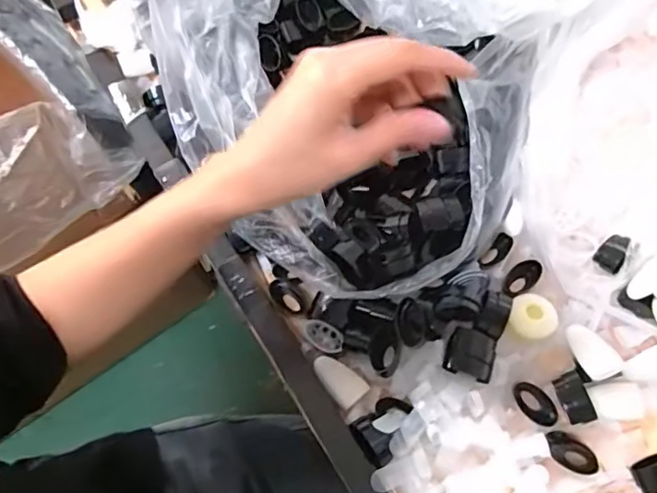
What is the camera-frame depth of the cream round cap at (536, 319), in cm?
39.1
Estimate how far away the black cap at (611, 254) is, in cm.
40.9
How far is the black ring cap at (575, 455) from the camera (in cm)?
36.6
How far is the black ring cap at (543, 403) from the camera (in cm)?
37.3
